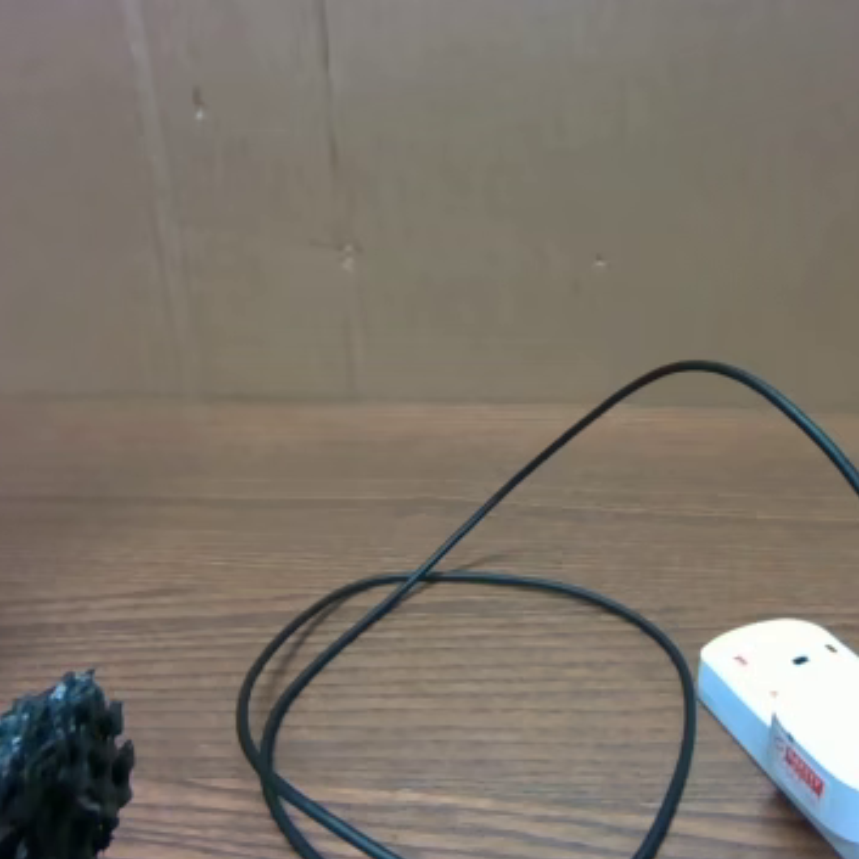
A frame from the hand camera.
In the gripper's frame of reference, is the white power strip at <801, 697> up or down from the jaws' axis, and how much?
For the arm to point straight at the white power strip at <801, 697>, its up/down shift in the gripper's own frame is 12.7 cm down.
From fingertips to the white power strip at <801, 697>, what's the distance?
The white power strip at <801, 697> sits 21.5 cm from the gripper's fingertips.
